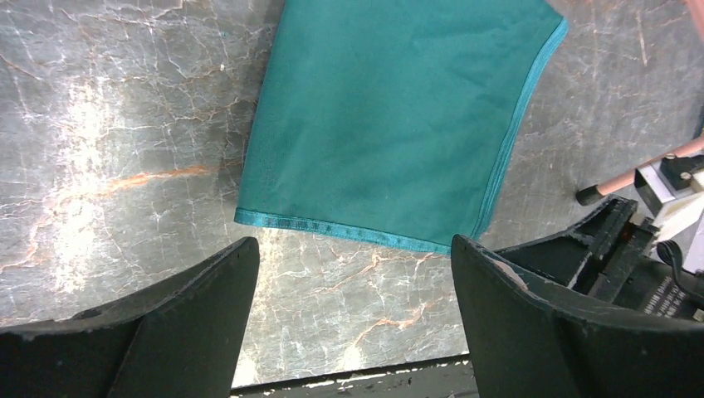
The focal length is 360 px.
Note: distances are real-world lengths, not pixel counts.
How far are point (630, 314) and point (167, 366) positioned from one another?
0.099 m

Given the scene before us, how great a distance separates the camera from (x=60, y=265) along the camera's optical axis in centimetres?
20.3

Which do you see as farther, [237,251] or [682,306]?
[682,306]

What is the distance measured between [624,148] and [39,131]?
569 millimetres

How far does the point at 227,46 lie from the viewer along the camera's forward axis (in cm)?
21.5

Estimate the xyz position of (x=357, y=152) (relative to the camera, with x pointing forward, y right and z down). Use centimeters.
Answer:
(27.1, 0.0, -3.6)

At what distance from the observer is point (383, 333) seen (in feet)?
1.099

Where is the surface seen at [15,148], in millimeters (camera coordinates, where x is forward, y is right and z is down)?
(182, -175, -27)

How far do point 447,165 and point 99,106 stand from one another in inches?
9.95

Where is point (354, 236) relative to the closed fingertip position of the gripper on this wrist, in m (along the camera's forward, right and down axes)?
(0.136, 0.000, 0.010)

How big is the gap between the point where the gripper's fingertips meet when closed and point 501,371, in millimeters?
72

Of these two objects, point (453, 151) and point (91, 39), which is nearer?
point (91, 39)

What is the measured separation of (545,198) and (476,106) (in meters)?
0.155

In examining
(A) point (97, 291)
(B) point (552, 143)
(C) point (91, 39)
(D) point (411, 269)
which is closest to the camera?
(C) point (91, 39)

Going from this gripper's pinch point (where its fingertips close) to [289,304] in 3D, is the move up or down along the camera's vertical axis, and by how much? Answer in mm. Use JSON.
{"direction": "down", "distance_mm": 63}

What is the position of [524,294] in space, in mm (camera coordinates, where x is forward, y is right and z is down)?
(86, 40, 23)

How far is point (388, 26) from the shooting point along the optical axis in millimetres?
258

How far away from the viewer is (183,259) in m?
0.234

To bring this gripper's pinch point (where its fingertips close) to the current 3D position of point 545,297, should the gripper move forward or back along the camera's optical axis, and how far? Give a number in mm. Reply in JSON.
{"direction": "back", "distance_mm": 65}

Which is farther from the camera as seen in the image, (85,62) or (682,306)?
(682,306)

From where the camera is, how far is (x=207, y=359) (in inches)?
3.86

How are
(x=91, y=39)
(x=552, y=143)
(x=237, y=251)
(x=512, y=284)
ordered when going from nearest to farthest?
(x=512, y=284), (x=237, y=251), (x=91, y=39), (x=552, y=143)

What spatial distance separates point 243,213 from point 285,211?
1.23 inches

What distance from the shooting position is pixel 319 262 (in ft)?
0.929

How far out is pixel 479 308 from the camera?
0.376ft

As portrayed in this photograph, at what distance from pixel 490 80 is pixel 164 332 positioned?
0.316m

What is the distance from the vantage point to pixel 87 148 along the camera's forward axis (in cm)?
19.5
